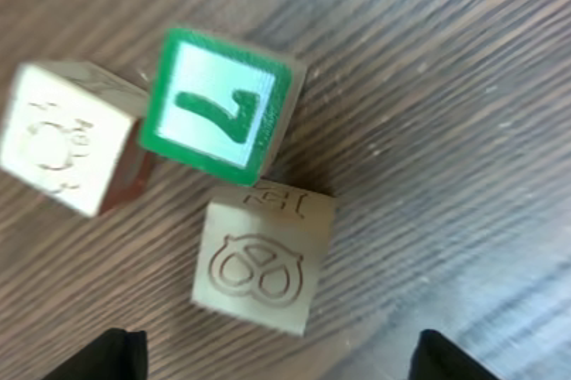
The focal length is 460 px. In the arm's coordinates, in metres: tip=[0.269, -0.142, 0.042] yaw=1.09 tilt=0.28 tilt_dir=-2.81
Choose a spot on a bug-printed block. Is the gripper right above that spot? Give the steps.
Bug-printed block: pixel (267, 225)
Where the gripper would land: (275, 307)
Gap right in the image ~ -0.002 m
Gap up in the image ~ 0.021 m
Image right, in the arm's axes = (cos(yaw), sin(yaw)) = (cos(1.09), sin(1.09)) = (0.462, 0.887)
Image up, in the arm's axes = (-sin(yaw), cos(yaw)) = (-0.887, 0.462)
Move = gap right * image right + gap up * image up = -0.002 * (0.462, 0.887) + 0.021 * (-0.887, 0.462) = (-0.020, 0.008) m
Goal = tip + move = (0.269, -0.142) + (-0.020, 0.008) = (0.249, -0.134) m
Distance to move = sqrt((-0.020)**2 + 0.008**2) = 0.022 m
Lined up (within 0.02 m)? 0.022 >= 0.02, so no
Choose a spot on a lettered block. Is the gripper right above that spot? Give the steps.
Lettered block: pixel (69, 150)
Where the gripper would land: (275, 307)
Gap right in the image ~ -0.052 m
Gap up in the image ~ 0.038 m
Image right, in the arm's axes = (cos(yaw), sin(yaw)) = (cos(1.09), sin(1.09)) = (0.462, 0.887)
Image up, in the arm's axes = (-sin(yaw), cos(yaw)) = (-0.887, 0.462)
Move = gap right * image right + gap up * image up = -0.052 * (0.462, 0.887) + 0.038 * (-0.887, 0.462) = (-0.058, -0.029) m
Goal = tip + move = (0.269, -0.142) + (-0.058, -0.029) = (0.211, -0.171) m
Distance to move = sqrt((-0.058)**2 + (-0.029)**2) = 0.065 m
Lined up (within 0.02 m)? 0.065 >= 0.02, so no
